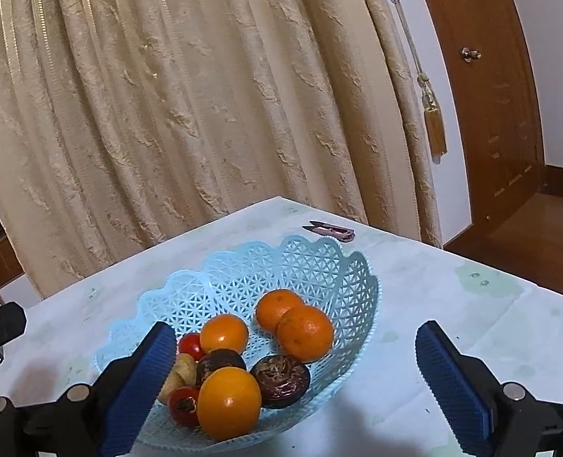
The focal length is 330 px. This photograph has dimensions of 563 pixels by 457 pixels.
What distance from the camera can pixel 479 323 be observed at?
0.622ft

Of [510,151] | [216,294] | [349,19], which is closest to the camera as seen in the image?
[216,294]

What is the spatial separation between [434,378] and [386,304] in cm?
16.6

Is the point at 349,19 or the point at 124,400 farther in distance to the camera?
the point at 349,19

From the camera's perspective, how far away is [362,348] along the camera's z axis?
0.142 meters

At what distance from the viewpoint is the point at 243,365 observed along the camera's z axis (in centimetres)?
19.8

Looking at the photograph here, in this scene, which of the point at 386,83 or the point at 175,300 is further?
the point at 386,83

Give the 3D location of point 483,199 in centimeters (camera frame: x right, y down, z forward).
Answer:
(101.8, -15.5, 141.0)

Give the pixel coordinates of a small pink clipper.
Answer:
(330, 229)

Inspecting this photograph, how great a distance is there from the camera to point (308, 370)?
7.59 inches

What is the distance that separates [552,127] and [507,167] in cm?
65.8

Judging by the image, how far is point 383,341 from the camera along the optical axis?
213 mm

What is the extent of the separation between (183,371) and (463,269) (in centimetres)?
24.3

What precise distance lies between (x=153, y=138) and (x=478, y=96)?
1434 mm

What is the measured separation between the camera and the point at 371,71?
815mm

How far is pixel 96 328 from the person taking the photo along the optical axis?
366mm

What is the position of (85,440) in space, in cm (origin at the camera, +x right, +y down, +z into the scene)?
(-4.4, 4.6, 5.0)

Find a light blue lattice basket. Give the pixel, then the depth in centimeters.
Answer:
(243, 272), 30.6 centimeters

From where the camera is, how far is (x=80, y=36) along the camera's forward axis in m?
0.510
